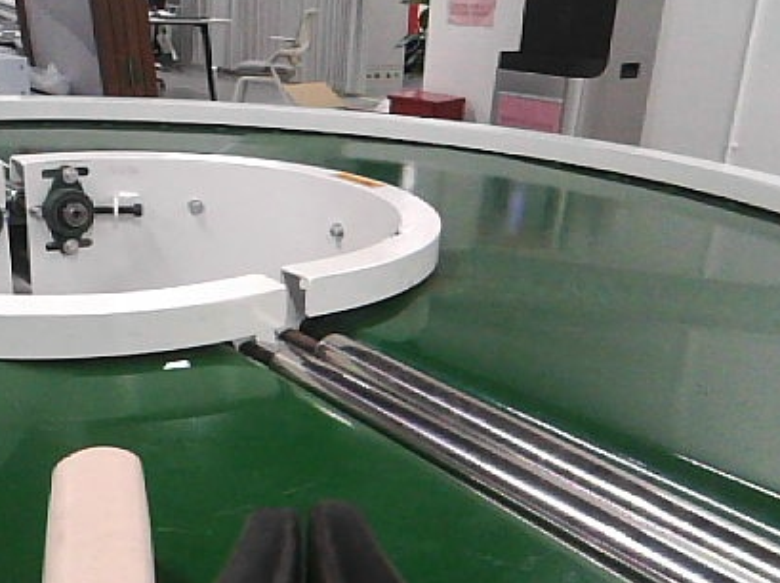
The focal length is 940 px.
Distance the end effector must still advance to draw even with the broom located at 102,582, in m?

0.171 meters forward.

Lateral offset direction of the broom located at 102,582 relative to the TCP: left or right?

I'd say left.

